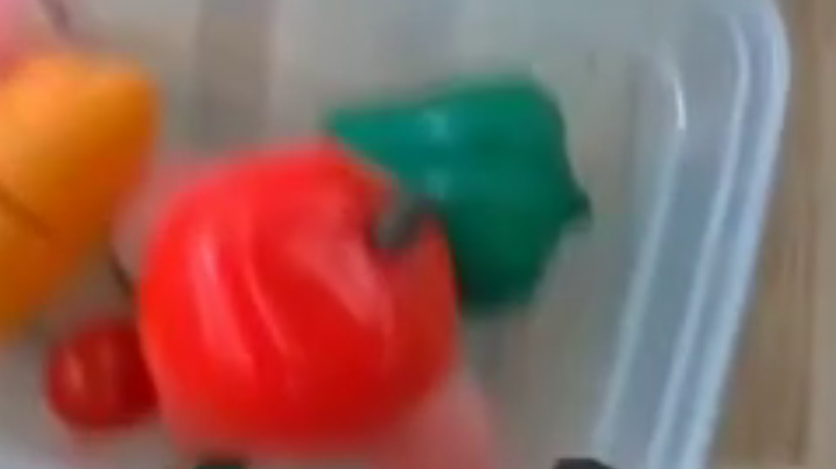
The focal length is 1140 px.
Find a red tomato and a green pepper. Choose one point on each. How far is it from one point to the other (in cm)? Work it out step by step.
Red tomato: pixel (103, 400), depth: about 23.7 cm
Green pepper: pixel (466, 138), depth: about 23.1 cm
Gap in the image plane: about 9.2 cm
Depth gap = 23.7 - 23.1 = 0.6 cm
Straight-line distance = sqrt(gap in the image plane^2 + depth gap^2) = sqrt(9.2^2 + 0.6^2) = 9.2 cm
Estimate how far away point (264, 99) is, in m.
0.262
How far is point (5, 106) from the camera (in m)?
0.223
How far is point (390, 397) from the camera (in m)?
0.207
